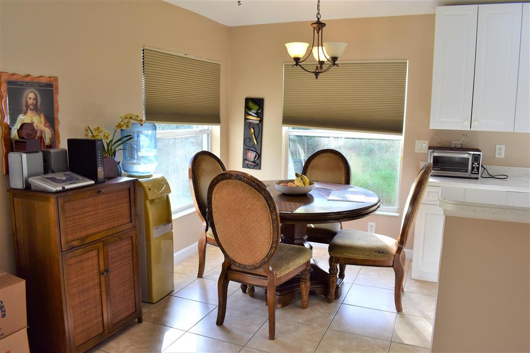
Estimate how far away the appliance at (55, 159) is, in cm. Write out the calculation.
Edge pixels: (43, 161), (67, 161)
True size: about 15.8 cm
Size in pixels = 67 - 43 = 24 px
Focal length: about 400 px
Depth = focal length * true size / size in pixels = 400 * 15.8 / 24 = 263.3 cm
